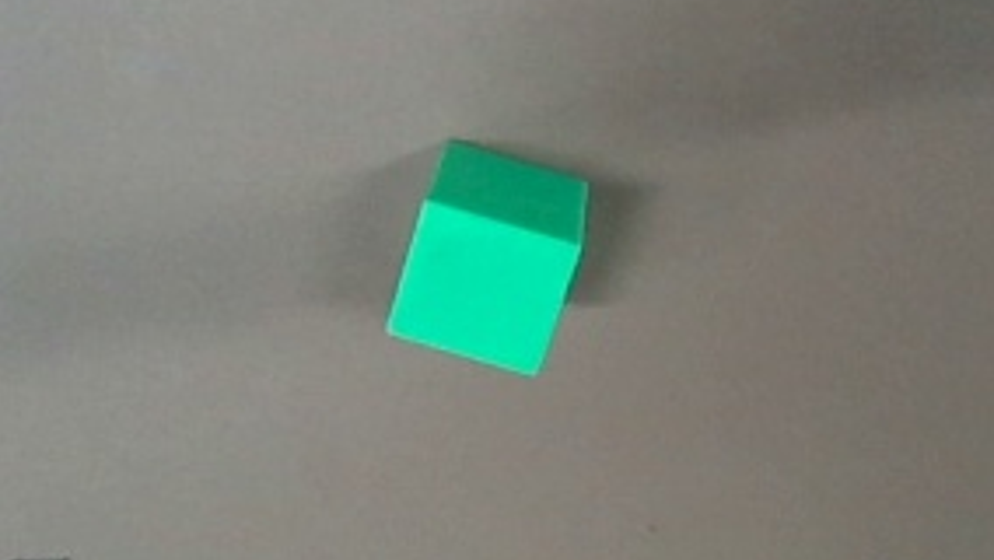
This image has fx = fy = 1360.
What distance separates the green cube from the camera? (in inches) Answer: Around 11.1 inches
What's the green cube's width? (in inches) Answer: Around 1.3 inches
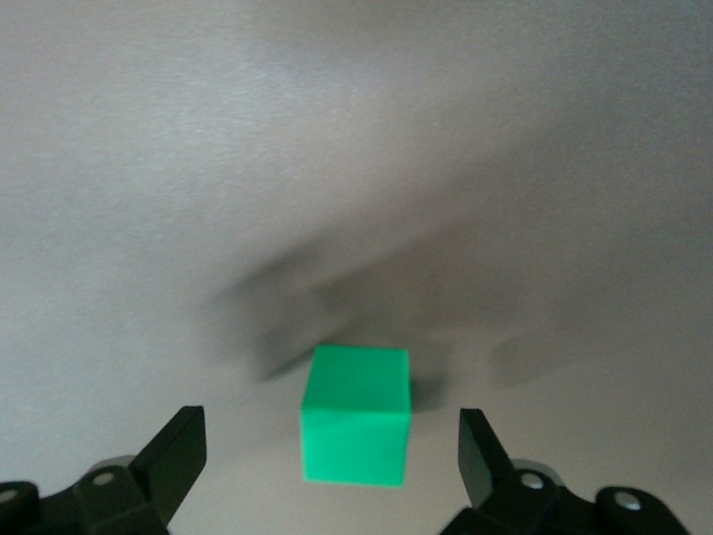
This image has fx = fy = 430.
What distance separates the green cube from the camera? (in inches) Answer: Around 5.3 inches
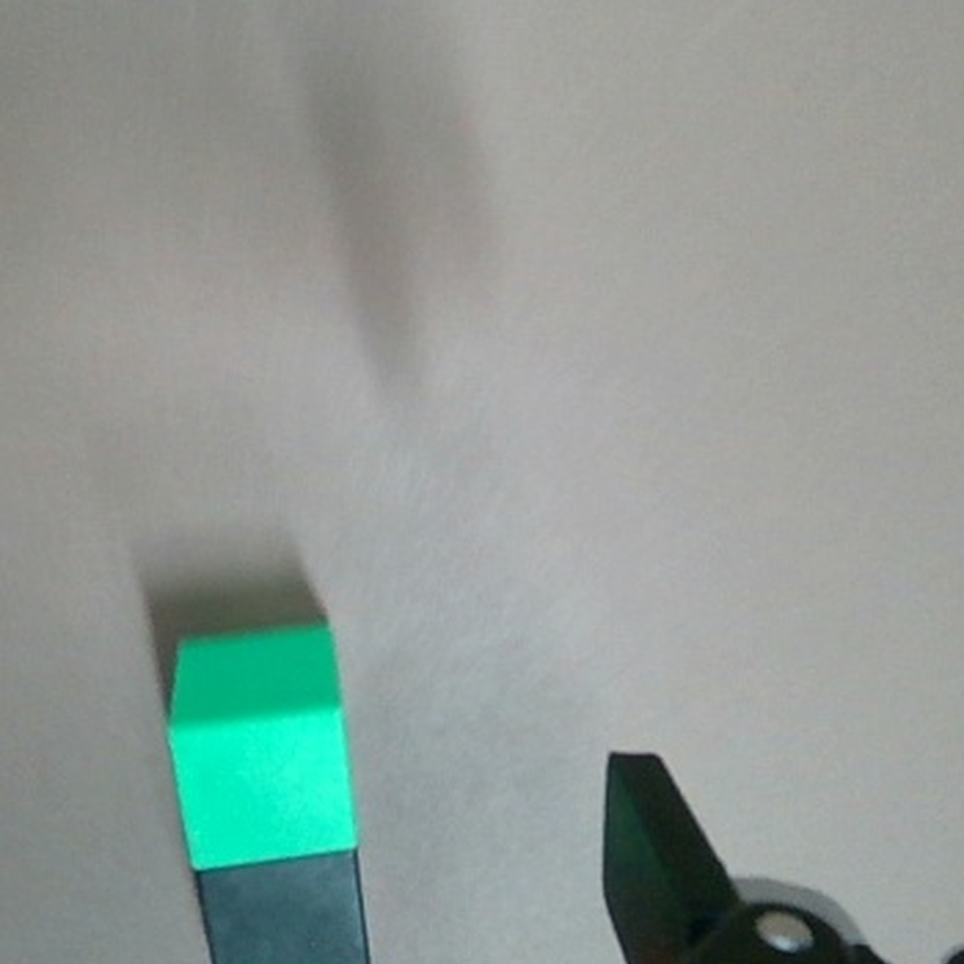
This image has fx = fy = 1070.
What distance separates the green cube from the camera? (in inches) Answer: Around 7.6 inches
